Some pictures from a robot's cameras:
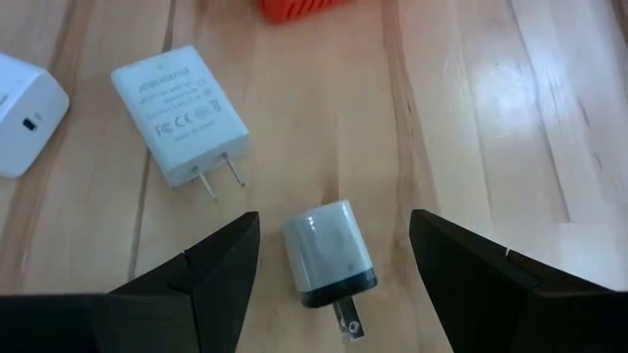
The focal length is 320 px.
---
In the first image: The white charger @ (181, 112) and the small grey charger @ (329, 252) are 7.9 centimetres apart.
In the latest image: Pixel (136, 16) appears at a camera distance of 15.5 centimetres.
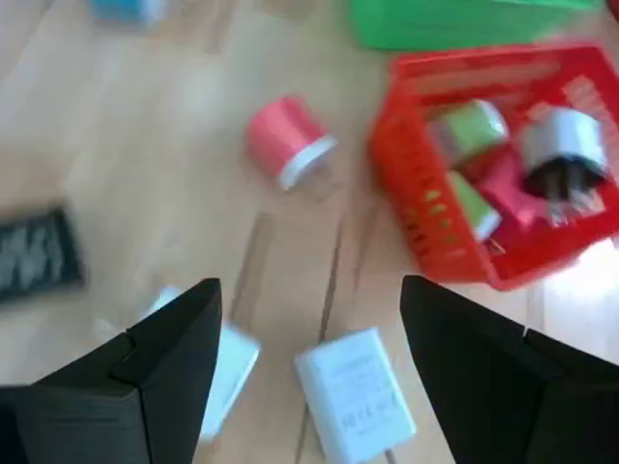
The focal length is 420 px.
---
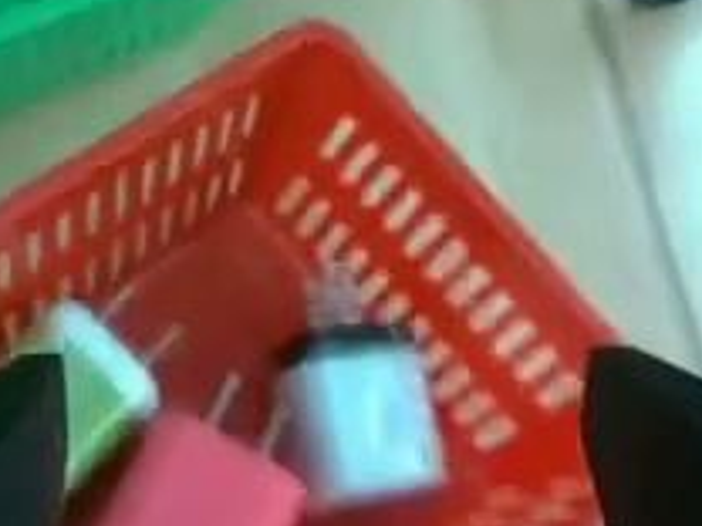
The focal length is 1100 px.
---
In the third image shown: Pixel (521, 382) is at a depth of 23.9 centimetres.
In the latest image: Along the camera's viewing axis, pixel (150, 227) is 23.9 centimetres out.
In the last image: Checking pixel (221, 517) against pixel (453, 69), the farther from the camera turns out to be pixel (453, 69).
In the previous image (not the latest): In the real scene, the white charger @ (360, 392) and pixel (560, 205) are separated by 13.3 centimetres, point to point.
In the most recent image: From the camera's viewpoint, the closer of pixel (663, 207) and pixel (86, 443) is pixel (86, 443).
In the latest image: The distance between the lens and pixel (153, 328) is 24.8 centimetres.
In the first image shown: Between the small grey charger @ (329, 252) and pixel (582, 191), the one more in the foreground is the small grey charger @ (329, 252).
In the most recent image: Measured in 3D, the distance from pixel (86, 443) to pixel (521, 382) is 9.2 centimetres.
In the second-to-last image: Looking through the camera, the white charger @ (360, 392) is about 17.3 centimetres away.
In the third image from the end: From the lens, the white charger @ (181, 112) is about 12.3 centimetres away.
